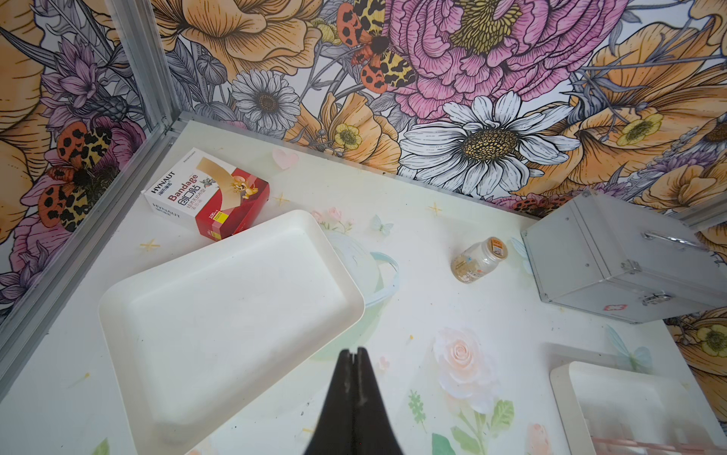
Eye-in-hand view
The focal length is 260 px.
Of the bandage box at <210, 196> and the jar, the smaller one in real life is the jar.
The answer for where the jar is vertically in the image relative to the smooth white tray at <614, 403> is up.
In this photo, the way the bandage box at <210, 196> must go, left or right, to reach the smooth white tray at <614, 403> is right.
